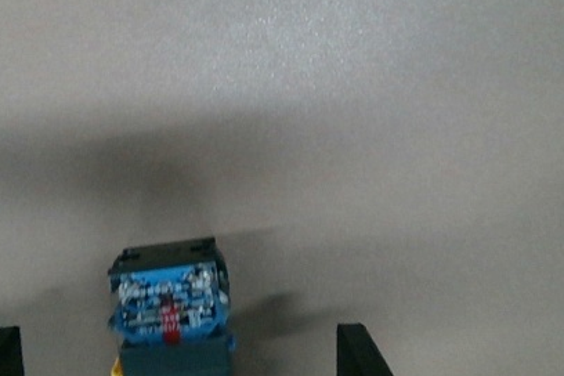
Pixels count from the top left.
**Question:** What's the lateral misalignment of the yellow button at (118,375) relative to the jaws? Reply in plain English.
**Answer:** The arm's lateral step to align the jaws with the yellow button at (118,375) is 0.8in left.

**Question:** Along the gripper frame's vertical axis, how far is the yellow button at (118,375) from where the gripper points? Reply in plain English.
**Answer:** In the wrist camera image, the vertical offset of the yellow button at (118,375) from the gripper's pointing line is 0.6in down.

**Question:** What is the distance between the camera and the yellow button at (118,375)? Reply in plain English.
**Answer:** Relative to the camera, the yellow button at (118,375) sits at a depth of 6.6in.

